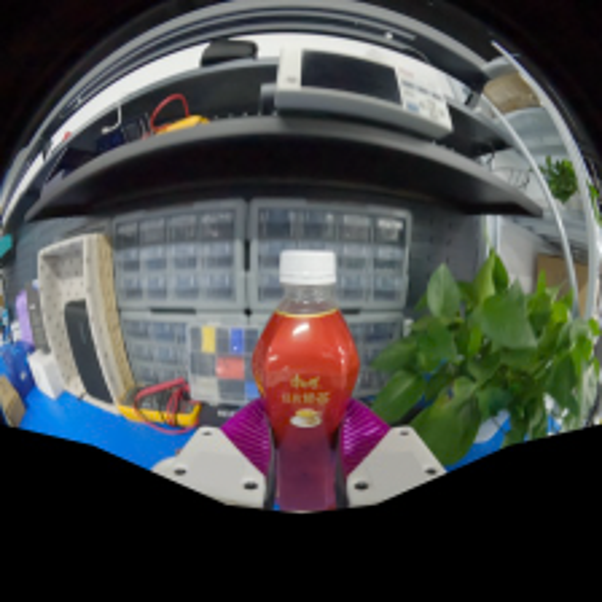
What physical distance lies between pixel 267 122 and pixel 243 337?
300 mm

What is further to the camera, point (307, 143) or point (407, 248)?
point (407, 248)

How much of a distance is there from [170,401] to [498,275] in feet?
1.895

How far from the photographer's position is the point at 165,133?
0.613ft

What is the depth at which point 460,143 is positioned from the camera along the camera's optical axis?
1.391ft

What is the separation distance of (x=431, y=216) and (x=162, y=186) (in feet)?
2.187

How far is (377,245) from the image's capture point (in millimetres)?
384

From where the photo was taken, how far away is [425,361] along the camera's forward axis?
0.876ft

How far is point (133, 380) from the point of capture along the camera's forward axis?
38.5cm

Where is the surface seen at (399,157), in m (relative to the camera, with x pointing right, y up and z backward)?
(0.131, 0.193, -0.255)

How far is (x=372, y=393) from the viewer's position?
0.447m

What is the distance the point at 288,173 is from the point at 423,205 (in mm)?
363

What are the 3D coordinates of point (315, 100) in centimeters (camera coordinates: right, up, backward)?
(1.4, 20.9, -17.8)

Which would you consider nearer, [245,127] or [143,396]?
[245,127]

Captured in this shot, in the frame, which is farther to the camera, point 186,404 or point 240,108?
point 240,108

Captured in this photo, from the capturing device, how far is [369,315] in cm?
40.8

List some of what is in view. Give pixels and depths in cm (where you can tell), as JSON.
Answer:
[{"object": "dark shelf", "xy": [270, 149], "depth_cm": 26.0}, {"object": "plastic bottle", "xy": [305, 358]}, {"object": "green leafy plant", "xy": [493, 350], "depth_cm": 22.2}]

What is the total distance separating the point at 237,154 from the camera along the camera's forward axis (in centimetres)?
27.2
